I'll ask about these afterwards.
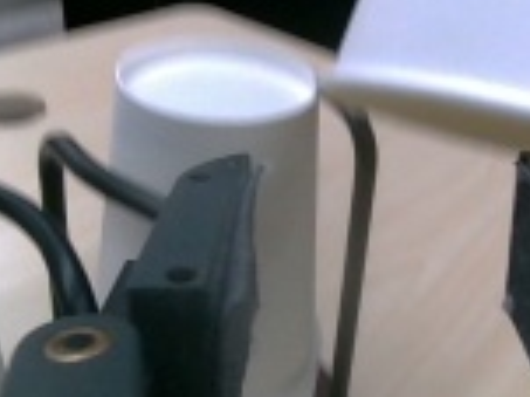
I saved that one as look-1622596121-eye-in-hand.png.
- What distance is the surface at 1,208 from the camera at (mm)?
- 170 millimeters.
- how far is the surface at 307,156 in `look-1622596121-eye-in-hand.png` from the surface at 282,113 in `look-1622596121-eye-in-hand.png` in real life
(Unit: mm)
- They're about 19 millimeters apart.
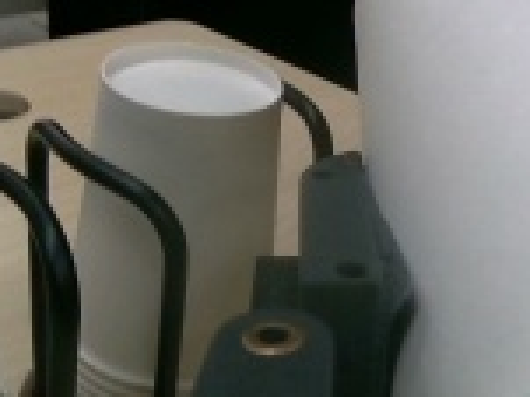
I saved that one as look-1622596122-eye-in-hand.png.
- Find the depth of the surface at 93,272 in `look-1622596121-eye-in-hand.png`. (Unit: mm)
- The depth is 356 millimeters.
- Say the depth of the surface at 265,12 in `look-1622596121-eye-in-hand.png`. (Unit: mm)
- Estimated at 1208 millimeters.
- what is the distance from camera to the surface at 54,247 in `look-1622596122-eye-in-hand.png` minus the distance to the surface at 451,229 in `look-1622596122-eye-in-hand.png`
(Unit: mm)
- Looks like 94 millimeters.
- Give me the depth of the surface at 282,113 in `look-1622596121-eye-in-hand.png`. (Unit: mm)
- The depth is 190 millimeters.
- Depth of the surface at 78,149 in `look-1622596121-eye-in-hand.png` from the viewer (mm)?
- I'd say 189 millimeters.
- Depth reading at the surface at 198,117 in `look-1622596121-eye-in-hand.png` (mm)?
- About 182 millimeters.
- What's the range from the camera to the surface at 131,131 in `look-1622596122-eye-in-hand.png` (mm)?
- It's about 210 millimeters away.
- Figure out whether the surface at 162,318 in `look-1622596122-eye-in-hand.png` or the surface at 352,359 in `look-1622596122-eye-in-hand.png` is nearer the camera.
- Looks like the surface at 352,359 in `look-1622596122-eye-in-hand.png`.
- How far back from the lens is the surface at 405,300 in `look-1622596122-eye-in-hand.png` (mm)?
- Depth: 80 millimeters.
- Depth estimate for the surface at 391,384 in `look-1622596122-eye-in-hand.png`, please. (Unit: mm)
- 80 millimeters.
